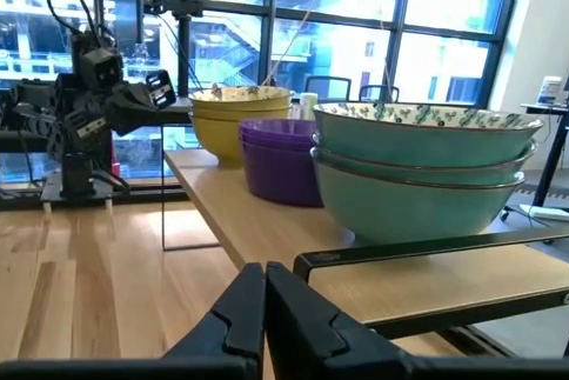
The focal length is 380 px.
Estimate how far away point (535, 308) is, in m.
0.191
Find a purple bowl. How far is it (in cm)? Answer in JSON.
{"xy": [279, 170], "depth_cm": 31.8}
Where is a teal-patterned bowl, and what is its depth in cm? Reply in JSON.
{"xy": [389, 133], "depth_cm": 18.0}
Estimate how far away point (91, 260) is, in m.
0.519
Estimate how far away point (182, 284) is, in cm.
47.5
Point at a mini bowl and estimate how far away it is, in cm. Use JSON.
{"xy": [496, 174], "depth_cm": 17.9}
